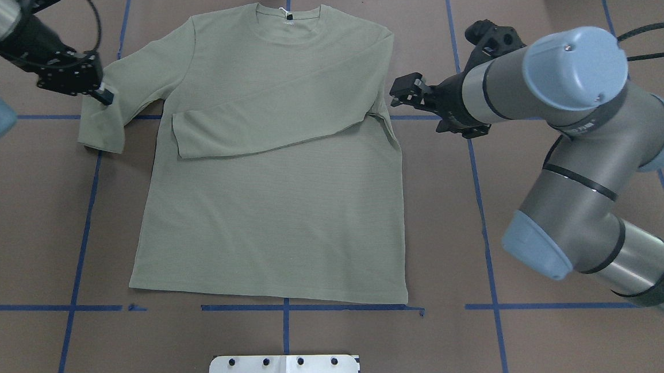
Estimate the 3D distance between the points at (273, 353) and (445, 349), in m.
0.314
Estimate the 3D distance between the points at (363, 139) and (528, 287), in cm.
43.3
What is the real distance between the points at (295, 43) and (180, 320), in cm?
65.6
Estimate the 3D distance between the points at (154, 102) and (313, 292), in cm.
53.7
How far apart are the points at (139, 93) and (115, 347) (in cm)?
52.8
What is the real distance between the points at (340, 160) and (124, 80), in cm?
52.8
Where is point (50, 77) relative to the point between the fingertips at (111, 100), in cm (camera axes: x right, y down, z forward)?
-5.3, -2.1, -8.5
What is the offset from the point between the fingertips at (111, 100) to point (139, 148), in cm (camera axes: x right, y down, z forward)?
-1.7, 7.6, 17.1
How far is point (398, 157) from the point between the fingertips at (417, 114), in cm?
19.7
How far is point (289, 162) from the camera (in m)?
0.855
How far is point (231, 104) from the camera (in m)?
0.900
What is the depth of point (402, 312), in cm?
75.8
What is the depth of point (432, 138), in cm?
88.8
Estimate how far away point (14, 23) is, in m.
0.525
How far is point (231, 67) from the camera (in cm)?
93.7
